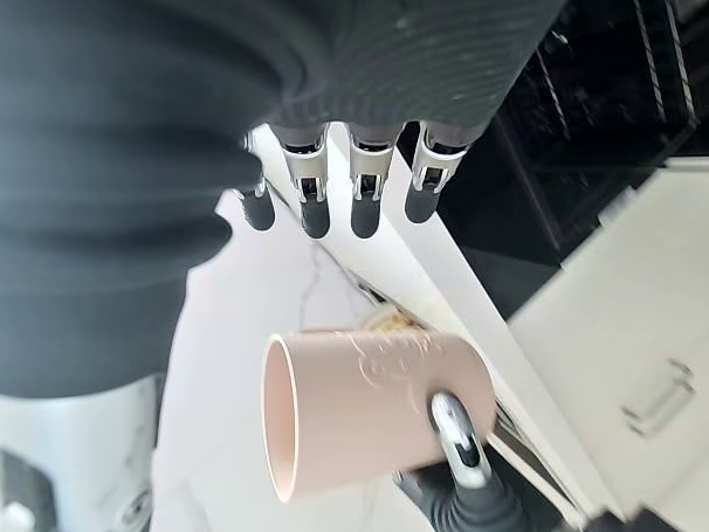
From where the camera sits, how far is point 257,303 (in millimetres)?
888

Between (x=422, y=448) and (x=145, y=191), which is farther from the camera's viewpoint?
(x=422, y=448)

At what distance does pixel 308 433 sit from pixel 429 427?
0.071 m

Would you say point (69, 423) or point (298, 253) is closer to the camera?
point (69, 423)

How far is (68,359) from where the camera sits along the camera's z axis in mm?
49

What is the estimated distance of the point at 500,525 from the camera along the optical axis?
21.2cm

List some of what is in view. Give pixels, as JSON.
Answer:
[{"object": "cup", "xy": [366, 407]}]

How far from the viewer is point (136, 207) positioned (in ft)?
0.159

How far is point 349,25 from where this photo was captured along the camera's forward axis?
6.1 cm

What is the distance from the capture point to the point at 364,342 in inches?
8.49

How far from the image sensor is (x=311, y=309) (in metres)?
0.947

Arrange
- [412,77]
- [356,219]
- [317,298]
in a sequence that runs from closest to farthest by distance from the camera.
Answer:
[412,77], [356,219], [317,298]

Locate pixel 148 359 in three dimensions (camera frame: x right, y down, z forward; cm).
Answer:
(-3.4, 1.5, 5.9)

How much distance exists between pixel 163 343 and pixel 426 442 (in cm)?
18.4

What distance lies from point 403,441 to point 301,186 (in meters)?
0.147

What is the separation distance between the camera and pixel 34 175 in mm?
43

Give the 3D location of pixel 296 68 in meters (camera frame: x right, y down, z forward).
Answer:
(-0.010, -0.032, 0.062)
